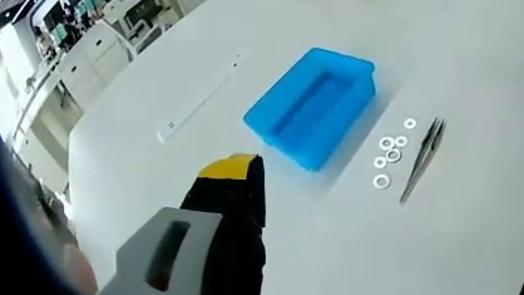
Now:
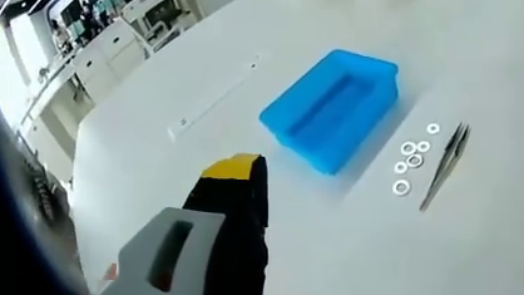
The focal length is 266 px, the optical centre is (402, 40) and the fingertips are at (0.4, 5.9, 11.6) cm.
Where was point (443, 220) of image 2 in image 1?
[422, 213]
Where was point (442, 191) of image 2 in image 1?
[420, 184]
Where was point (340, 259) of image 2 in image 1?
[328, 251]
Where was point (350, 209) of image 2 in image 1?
[334, 203]
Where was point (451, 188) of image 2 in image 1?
[429, 182]
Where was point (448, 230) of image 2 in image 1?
[427, 221]
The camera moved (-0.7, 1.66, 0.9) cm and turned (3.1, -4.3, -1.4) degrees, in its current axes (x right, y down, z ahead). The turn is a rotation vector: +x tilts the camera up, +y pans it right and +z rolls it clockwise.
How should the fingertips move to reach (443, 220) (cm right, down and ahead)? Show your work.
In image 1: (422, 213)
Lens distortion: too large to triangulate
Depth by eye ≈ 21.5 cm
Right of the camera ≈ 4.0 cm
Down from the camera ≈ 17.6 cm
Offset = (right, down, depth) − fingertips = (4.0, 17.6, 21.5) − (0.4, 5.9, 11.6) = (3.6, 11.7, 9.9) cm
Is that point where the fingertips would close? no
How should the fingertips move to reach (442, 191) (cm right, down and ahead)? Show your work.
In image 1: (420, 184)
Lens distortion: too large to triangulate
Depth by eye ≈ 24.3 cm
Right of the camera ≈ 4.1 cm
Down from the camera ≈ 15.7 cm
Offset = (right, down, depth) − fingertips = (4.1, 15.7, 24.3) − (0.4, 5.9, 11.6) = (3.7, 9.8, 12.7) cm
Is that point where the fingertips would close? no
